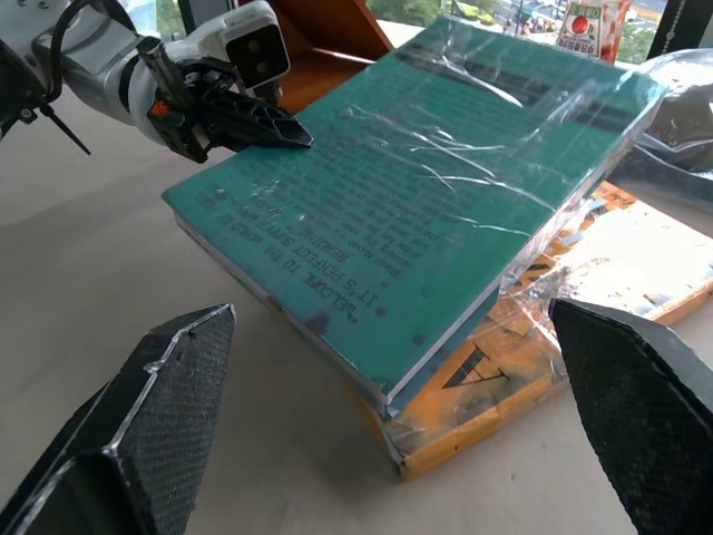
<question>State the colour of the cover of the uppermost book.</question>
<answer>Green</answer>
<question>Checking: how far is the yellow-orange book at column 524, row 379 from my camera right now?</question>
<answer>19 centimetres</answer>
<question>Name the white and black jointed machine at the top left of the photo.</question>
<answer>A robot arm</answer>
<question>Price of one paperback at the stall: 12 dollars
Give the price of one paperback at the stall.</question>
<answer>12 dollars</answer>
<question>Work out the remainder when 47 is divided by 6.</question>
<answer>The remainder is 5, because 6 times 7 is 42 and 47 minus 42 is 5.</answer>
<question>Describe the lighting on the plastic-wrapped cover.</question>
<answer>Daylight with bright glare streaks</answer>
